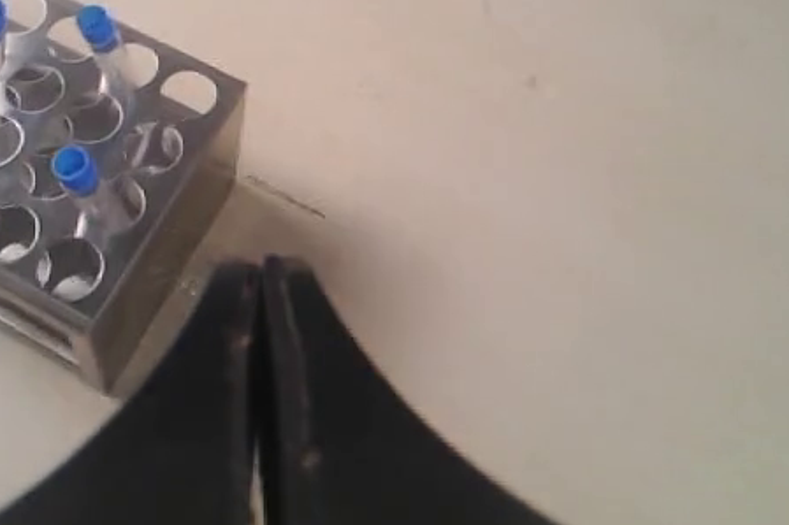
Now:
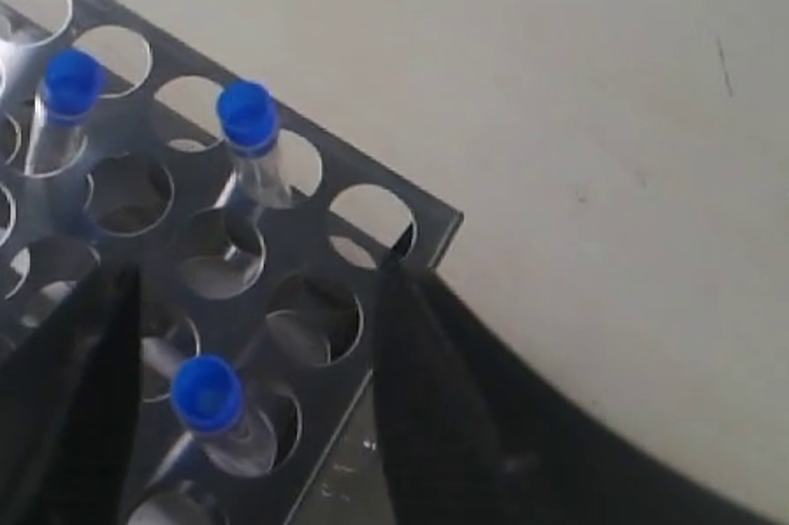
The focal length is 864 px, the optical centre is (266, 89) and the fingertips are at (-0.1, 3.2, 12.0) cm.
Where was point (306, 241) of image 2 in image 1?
[146, 106]
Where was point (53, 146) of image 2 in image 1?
out of view
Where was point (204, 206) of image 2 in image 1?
[84, 93]
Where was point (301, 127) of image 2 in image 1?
[144, 41]
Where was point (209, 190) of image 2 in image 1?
[88, 85]
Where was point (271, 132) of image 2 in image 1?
[111, 36]
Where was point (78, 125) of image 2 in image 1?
out of view
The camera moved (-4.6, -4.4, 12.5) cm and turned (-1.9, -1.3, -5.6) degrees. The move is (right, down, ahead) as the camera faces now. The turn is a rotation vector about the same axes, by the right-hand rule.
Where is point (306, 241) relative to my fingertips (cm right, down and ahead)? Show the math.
Same point in image 1: (146, 106)
Lens distortion: small
Corrected for the turn = (146, 106) rotated by (1.9, 1.3, 5.6) degrees = (166, 67)
Shift in y = 67 - 241 = -174 px
Pixels from centre = 67 - 89 = -22 px
Depth = (focal length * move down - pixels from centre * move ahead) / shift = (864 * (-4.4) - (-22) * 12.5) / (-174) = (-3801.6 - (-275)) / (-174) = -3526.6 / (-174) = 20.3 cm
Right of the camera = (x - centre x) * depth / focal length = (306 - 266) * 20.3 / 864 = 0.9 cm
Down from the camera = (y - centre y) * depth / focal length = (241 - 89) * 20.3 / 864 = 3.6 cm
From the fingertips = (right, down, depth) - fingertips = (0.9, 3.6, 20.3) - (-0.1, 3.2, 12.0) = (1.0, 0.4, 8.3) cm
Between the fingers? no
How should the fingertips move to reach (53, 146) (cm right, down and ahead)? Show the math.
Same point in image 1: out of view, so can't triangulate
Depth by eye ≈ 20.3 cm
Right of the camera = (x - centre x) * depth / focal length = (53 - 266) * 20.3 / 864 = -5.0 cm
Down from the camera = (y - centre y) * depth / focal length = (146 - 89) * 20.3 / 864 = 1.3 cm
From the fingertips = (right, down, depth) - fingertips = (-5.0, 1.3, 20.3) - (-0.1, 3.2, 12.0) = (-4.9, -1.9, 8.3) cm
Between the fingers? no
